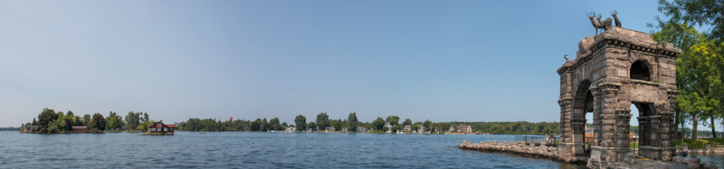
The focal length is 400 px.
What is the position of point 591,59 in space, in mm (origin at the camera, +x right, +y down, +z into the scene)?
(14266, -1551, 24844)

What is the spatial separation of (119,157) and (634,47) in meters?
44.5

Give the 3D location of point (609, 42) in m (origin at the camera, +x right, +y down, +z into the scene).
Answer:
(13.65, -2.31, 22.08)

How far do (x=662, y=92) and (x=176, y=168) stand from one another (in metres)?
33.2

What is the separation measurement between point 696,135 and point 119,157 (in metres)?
59.8

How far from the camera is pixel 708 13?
49.8 feet

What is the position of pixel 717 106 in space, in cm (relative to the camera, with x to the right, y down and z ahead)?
(3167, 197, 3562)

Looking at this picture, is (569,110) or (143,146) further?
(143,146)

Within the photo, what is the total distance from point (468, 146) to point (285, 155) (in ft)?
83.4

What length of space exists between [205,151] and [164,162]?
17.3m

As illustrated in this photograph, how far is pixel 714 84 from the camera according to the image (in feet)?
114

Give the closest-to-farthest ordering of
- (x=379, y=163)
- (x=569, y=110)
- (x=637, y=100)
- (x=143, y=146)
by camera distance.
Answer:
1. (x=637, y=100)
2. (x=569, y=110)
3. (x=379, y=163)
4. (x=143, y=146)

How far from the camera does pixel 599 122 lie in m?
23.2

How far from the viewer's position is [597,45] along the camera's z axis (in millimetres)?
23219

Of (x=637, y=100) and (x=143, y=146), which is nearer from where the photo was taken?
(x=637, y=100)

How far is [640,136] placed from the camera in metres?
25.6

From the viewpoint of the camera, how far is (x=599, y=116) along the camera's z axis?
23125mm

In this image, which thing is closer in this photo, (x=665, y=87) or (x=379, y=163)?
(x=665, y=87)

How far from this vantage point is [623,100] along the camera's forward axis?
73.6 ft

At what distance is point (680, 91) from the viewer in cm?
3850

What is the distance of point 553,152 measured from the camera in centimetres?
3303

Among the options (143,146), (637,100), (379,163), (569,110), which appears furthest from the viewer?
(143,146)

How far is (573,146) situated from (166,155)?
38.9 m
